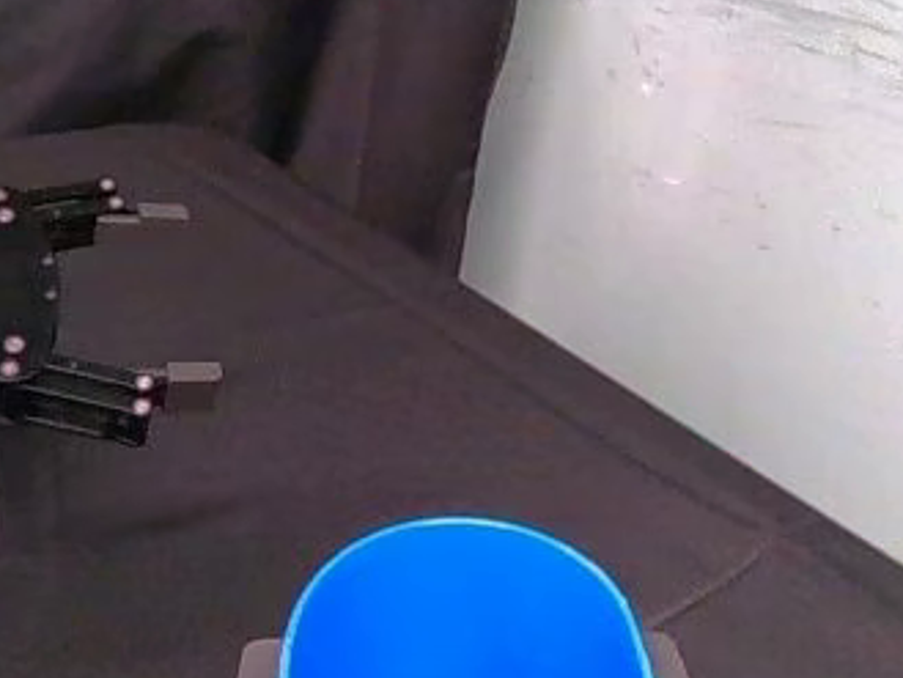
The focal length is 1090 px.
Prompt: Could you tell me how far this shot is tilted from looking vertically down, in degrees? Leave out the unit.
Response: 61

